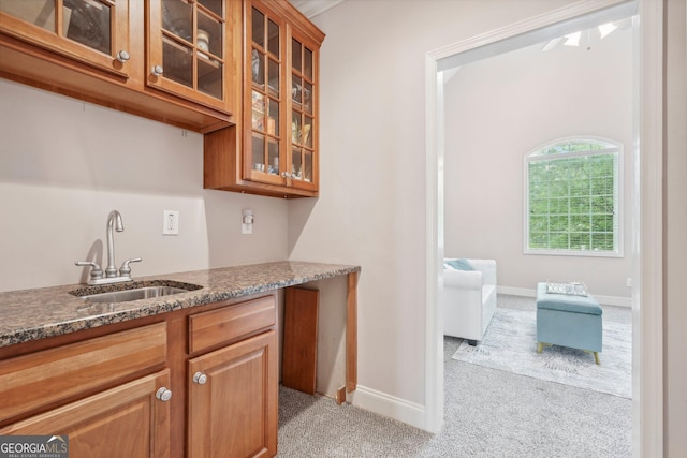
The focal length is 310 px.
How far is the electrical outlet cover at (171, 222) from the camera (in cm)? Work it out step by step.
Opposite edges: (170, 210), (170, 235)
Real size ≈ 13.1 cm
Apparent size = 235 - 210 = 25 px
Distance = focal length × real size / apparent size = 310 × 13.1 / 25 = 162.4 cm
